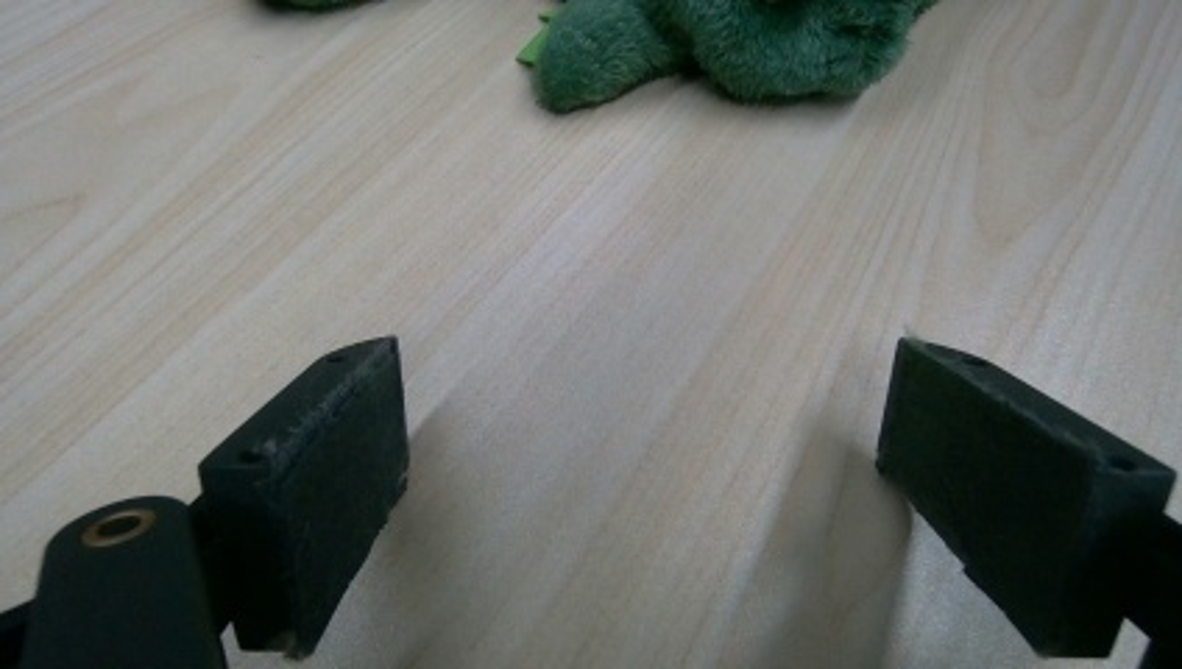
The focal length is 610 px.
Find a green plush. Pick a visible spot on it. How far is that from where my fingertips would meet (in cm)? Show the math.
Where the fingertips would meet: at (642, 374), depth ~ 11.4 cm
Green plush: at (776, 48), depth ~ 13.1 cm
Forward = object depth - fingertip depth = 13.1 - 11.4 = 1.7 cm
Right of the fingertips ~ 3.1 cm
Down from the fingertips ~ -7.0 cm
Distance = sqrt(forward**2 + right**2 + down**2) = sqrt(1.7**2 + 3.1**2 + (-7.0)**2) = 7.8 cm
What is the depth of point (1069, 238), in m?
0.13
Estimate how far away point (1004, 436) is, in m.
0.07
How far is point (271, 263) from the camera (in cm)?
12.2
